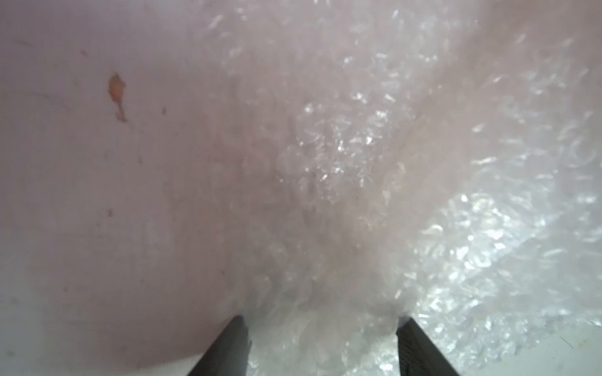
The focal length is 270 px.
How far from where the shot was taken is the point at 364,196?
89 millimetres

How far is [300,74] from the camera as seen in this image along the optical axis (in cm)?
7.3

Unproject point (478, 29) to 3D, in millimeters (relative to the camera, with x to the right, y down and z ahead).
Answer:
(51, -42, 72)

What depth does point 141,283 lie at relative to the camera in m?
0.09

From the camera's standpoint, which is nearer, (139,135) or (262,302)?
(139,135)

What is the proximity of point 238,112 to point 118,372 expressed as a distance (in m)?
0.09

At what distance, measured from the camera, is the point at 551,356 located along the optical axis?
0.482ft

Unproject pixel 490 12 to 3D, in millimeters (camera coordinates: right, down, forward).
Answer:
(54, -46, 71)

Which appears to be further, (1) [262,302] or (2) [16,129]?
(1) [262,302]

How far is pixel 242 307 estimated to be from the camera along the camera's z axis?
0.10 meters

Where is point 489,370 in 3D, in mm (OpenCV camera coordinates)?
(100, 91, 138)

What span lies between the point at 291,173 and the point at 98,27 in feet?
0.18

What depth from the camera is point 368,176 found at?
86 mm

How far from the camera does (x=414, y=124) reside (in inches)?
3.13

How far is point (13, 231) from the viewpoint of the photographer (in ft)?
0.24

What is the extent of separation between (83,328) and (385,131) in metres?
0.11

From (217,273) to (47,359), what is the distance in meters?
0.05

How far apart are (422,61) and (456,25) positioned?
13mm

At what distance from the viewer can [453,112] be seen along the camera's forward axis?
0.08m

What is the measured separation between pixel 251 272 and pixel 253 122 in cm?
4.6
